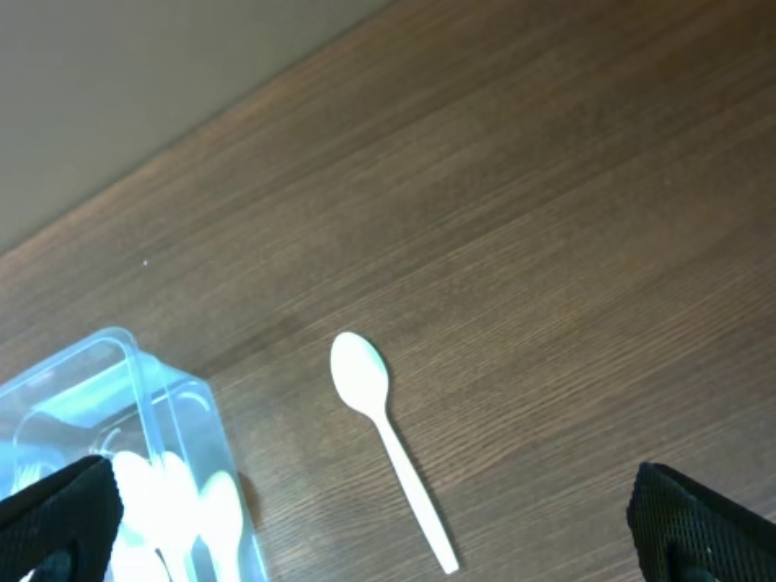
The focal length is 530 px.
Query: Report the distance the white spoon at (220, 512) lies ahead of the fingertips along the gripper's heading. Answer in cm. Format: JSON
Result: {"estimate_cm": 19}
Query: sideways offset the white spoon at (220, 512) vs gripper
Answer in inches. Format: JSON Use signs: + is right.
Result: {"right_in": -4}
